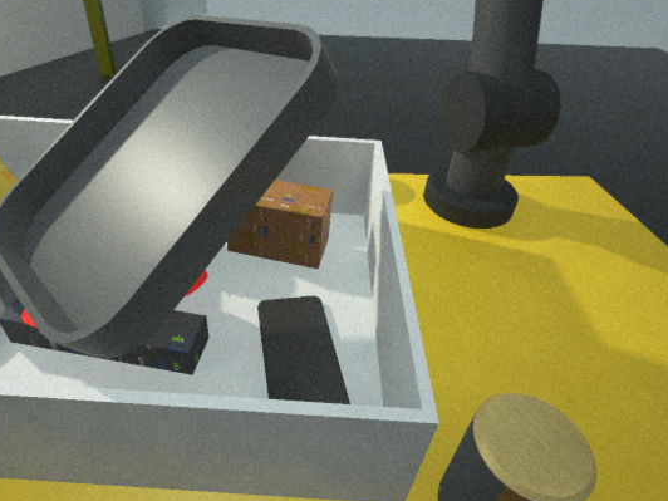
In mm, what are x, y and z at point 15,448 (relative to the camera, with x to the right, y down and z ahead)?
(-228, 142, 310)

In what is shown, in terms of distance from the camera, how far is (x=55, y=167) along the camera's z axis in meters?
0.430

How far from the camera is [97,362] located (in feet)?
1.391

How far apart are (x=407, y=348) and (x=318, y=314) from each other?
167 mm

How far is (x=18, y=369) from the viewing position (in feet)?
1.342

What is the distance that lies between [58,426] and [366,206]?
45.3 centimetres

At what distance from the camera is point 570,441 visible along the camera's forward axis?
295 mm

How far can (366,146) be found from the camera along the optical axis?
1.925ft

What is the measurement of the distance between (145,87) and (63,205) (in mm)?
154

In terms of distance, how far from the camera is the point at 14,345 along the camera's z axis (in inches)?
16.87

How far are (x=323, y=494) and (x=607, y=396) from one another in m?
0.301

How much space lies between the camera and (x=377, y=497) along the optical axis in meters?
0.352

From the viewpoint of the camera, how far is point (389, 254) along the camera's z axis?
43.1 centimetres

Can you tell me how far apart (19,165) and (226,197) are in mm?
488

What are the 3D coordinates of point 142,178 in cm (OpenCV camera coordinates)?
(-17.3, -6.5, 38.8)

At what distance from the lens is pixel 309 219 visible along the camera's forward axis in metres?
0.511

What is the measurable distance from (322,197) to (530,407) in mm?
319

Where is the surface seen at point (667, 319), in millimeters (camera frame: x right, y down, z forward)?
(393, 81, 550)
